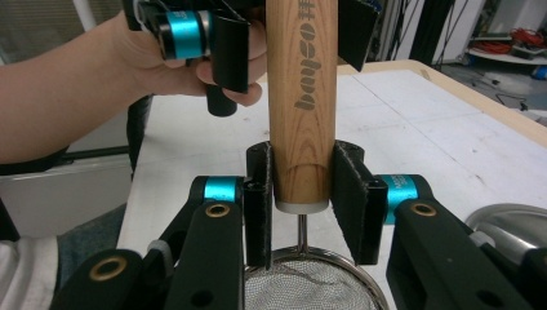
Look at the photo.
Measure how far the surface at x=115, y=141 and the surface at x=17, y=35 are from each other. 62.2 cm
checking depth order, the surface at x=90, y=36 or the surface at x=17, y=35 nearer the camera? the surface at x=90, y=36
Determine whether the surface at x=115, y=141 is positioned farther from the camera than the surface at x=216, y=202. yes
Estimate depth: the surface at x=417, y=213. 6.3 cm
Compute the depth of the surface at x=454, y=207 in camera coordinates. 27.7 cm
